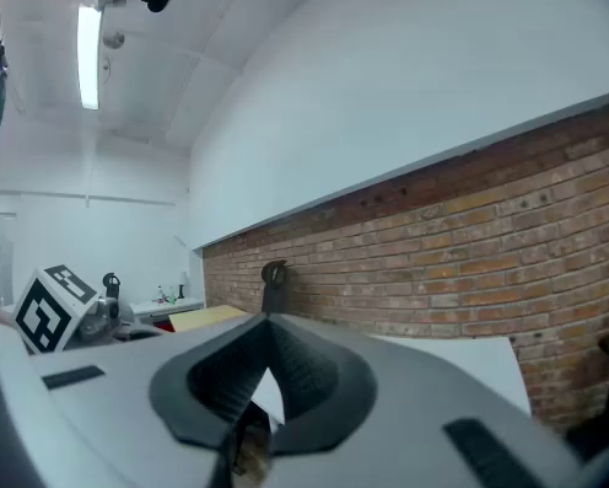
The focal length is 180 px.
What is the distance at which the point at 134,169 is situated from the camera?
1.682 meters

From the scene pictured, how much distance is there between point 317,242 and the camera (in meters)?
1.032

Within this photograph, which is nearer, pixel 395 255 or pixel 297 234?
pixel 395 255

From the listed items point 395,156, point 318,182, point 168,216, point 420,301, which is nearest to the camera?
point 395,156

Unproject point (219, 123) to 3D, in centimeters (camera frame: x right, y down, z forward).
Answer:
(-88.5, -128.0, 160.0)

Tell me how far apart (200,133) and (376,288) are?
2.689 m

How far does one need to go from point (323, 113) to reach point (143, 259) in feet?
7.608

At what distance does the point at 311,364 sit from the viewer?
7.8 cm

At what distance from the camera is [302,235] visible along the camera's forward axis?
1098 millimetres

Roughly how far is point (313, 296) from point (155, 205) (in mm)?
2229

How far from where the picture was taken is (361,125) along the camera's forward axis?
684 millimetres

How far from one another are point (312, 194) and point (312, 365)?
0.846 metres

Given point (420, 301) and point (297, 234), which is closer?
point (420, 301)

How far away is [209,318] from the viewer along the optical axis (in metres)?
1.268

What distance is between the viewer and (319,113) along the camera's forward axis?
81.1cm

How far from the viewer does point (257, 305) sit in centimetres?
138.7

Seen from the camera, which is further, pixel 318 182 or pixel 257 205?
pixel 257 205

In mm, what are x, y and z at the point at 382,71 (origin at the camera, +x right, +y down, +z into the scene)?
(360, -716, 585)

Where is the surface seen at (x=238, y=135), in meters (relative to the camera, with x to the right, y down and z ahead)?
(-0.532, -0.900, 1.327)

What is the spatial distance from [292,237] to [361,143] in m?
0.665

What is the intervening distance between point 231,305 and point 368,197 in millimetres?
1529

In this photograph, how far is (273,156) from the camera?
1050 mm

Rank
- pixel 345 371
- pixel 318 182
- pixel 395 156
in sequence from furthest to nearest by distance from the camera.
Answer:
pixel 318 182 > pixel 395 156 > pixel 345 371
